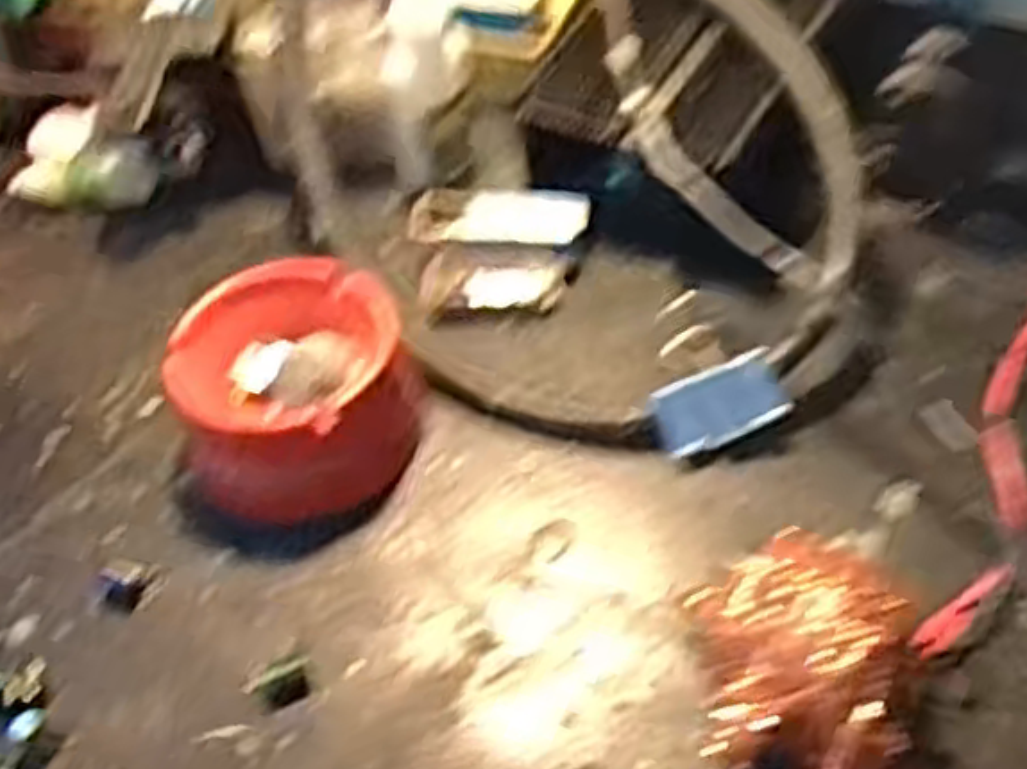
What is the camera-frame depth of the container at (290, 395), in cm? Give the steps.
Edges: (293, 256), (293, 532)
Physical size across the view ≈ 10.0 cm
Size in the image = 532 − 256 = 276 px
Focal length ≈ 1280 px
Depth = focal length × physical size ÷ size in the image = 1280 × 10.0 ÷ 276 = 46.4 cm
